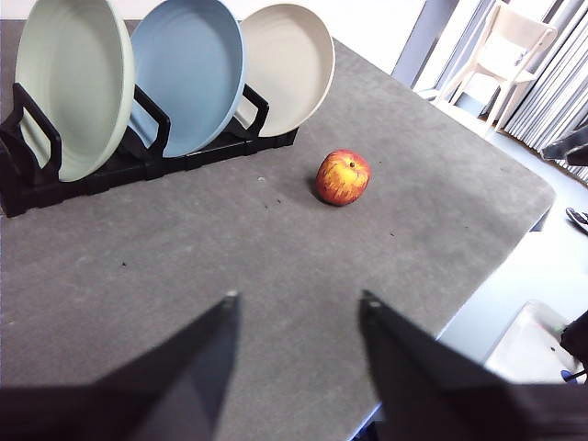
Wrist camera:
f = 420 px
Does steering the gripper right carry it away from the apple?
No
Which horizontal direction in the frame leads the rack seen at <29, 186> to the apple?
right
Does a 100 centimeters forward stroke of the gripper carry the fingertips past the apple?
Yes
